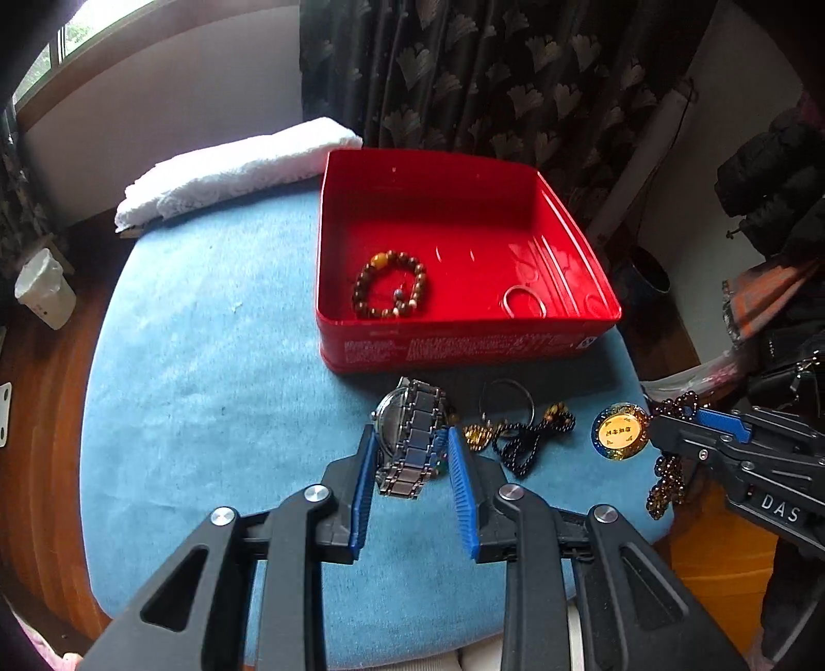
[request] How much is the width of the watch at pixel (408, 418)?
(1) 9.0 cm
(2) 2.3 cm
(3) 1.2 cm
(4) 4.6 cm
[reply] 2
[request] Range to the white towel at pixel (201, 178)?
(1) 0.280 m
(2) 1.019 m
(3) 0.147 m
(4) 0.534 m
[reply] 1
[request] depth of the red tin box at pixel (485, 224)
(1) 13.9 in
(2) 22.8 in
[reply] 1
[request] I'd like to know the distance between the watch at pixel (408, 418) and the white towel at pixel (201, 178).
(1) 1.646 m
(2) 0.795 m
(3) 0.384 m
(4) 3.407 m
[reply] 3
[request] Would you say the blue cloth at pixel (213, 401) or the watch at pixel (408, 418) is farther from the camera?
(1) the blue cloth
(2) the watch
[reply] 1
